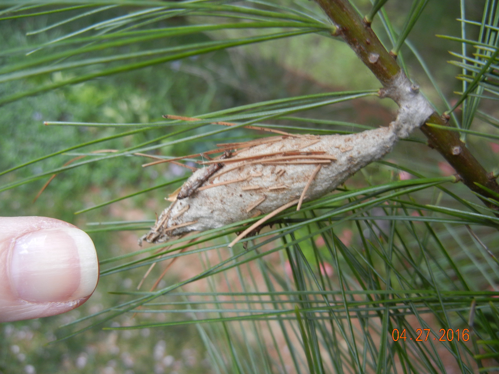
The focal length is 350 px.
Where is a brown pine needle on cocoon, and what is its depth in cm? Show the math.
Location: (262, 221)
Edges: (227, 246), (297, 199)
Size in pixels = √((297 − 227)² + (246 − 199)²) = 84 px
Physical size ≈ 1.6 cm
Distance = focal length × physical size ÷ size in pixels = 350 × 1.6 ÷ 84 = 6.7 cm
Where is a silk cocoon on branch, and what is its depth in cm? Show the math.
Location: (284, 171)
Edges: (142, 239), (431, 109)
Size in pixels = √((431 − 142)² + (239 − 109)²) = 317 px
Physical size ≈ 6.0 cm
Distance = focal length × physical size ÷ size in pixels = 350 × 6.0 ÷ 317 = 6.6 cm
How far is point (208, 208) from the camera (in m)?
0.068
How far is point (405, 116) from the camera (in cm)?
6.2
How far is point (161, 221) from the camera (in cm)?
7.2
